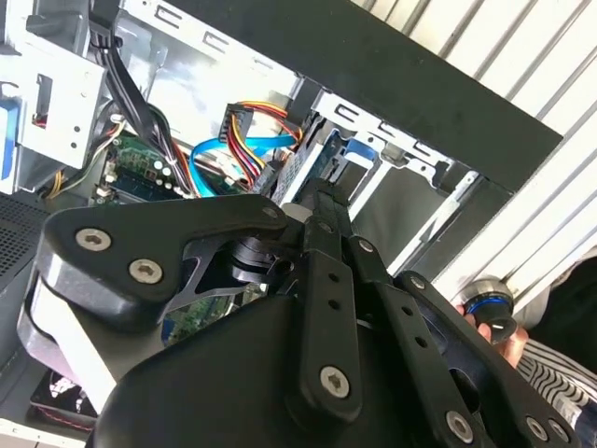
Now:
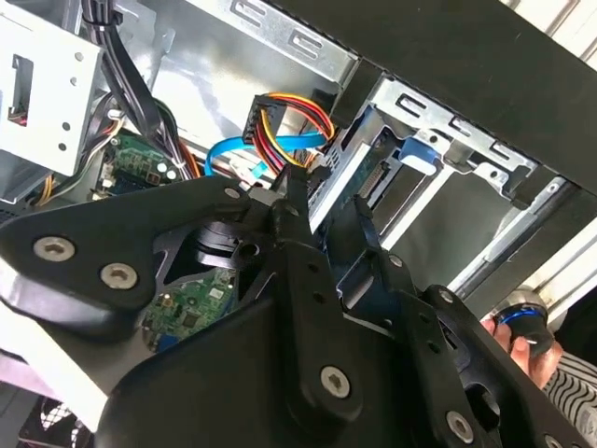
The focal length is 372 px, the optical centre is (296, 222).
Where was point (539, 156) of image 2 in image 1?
[452, 153]
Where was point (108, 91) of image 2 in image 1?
[111, 98]
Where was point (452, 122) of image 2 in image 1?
[381, 126]
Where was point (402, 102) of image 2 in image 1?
[339, 110]
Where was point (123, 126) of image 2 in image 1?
[124, 128]
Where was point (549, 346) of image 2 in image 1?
[513, 331]
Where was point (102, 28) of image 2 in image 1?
[106, 51]
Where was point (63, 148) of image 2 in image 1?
[74, 146]
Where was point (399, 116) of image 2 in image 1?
[338, 121]
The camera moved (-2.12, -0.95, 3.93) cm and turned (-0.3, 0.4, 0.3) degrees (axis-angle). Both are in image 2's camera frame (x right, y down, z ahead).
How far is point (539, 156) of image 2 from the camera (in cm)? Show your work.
In image 1: (452, 153)
Lens distortion: small
Without the rotation = (452, 153) rotated by (0.3, -0.4, -0.3) degrees = (449, 150)
Disparity in x = 449 - 539 = -90 px
Pixels from centre = 449 - 296 = 153 px
Depth = (focal length * move right - pixels from centre * move ahead) / disparity = (372 * (-2.12) - 153 * 3.93) / (-90) = (-788.64 - 601.29) / (-90) = -1389.93 / (-90) = 15.4 cm
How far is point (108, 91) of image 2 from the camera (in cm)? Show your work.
In image 1: (111, 98)
Lens distortion: small
Without the rotation = (111, 98) rotated by (0.3, -0.4, -0.3) degrees = (107, 96)
Disparity in y = 96 - 91 = 5 px, too small to triangulate
Depth ≈ 22.4 cm
